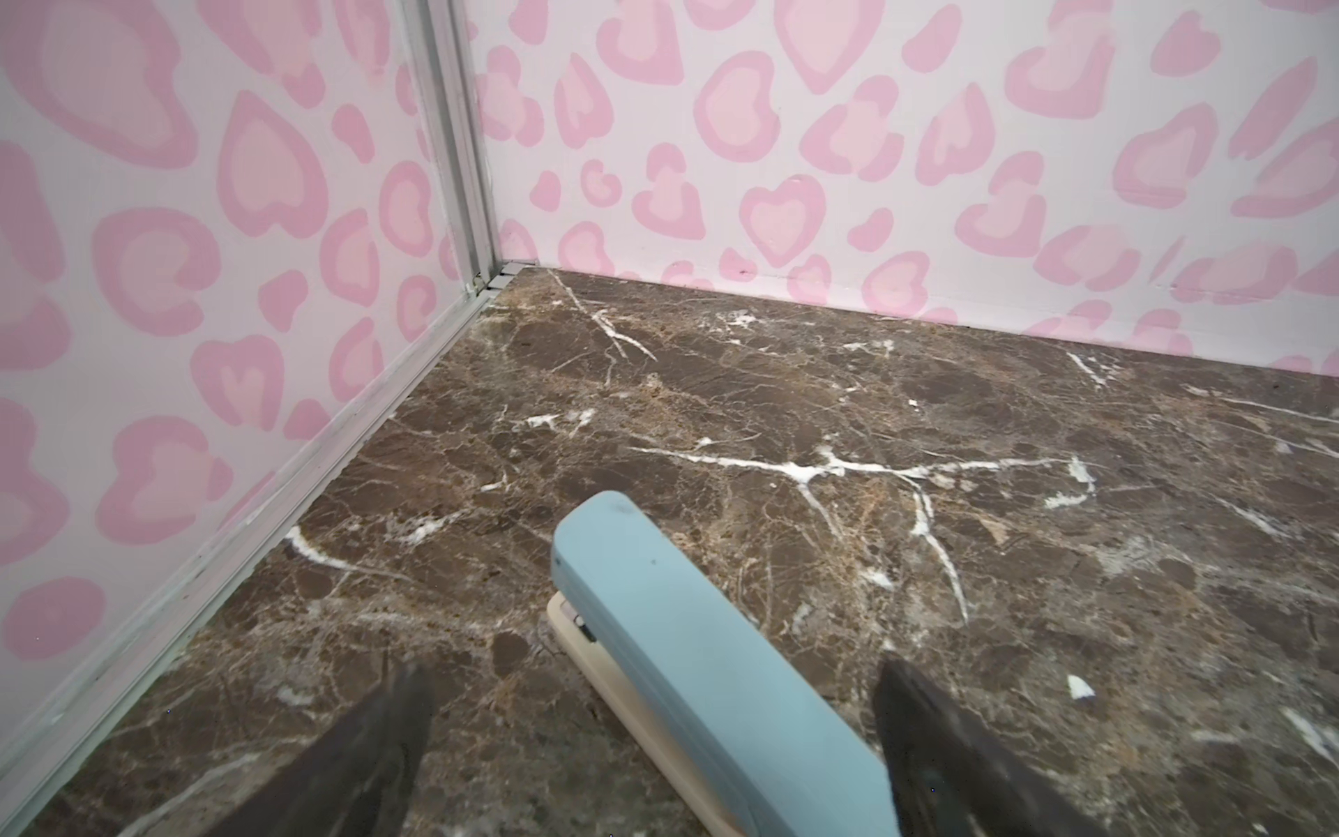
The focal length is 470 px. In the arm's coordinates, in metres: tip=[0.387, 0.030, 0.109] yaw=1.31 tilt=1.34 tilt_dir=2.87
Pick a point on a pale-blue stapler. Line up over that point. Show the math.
Pale-blue stapler: at (724, 689)
Spot straight below the gripper: (636, 821)
Error right in the picture ≈ 0.024 m
Error up in the picture ≈ 0.017 m
Picture right, in the arm's axes = (cos(yaw), sin(yaw)) = (cos(1.31), sin(1.31)) = (0.258, 0.966)
Picture up, in the arm's axes = (-sin(yaw), cos(yaw)) = (-0.966, 0.258)
Move = error right * picture right + error up * picture up = 0.024 * (0.258, 0.966) + 0.017 * (-0.966, 0.258) = (-0.010, 0.028) m
New position = tip + move = (0.387, 0.030) + (-0.010, 0.028) = (0.377, 0.058) m
Length of the move = sqrt((-0.010)^2 + 0.028^2) = 0.030 m
Lined up already (within 0.02 m)? 0.030 >= 0.02, so no
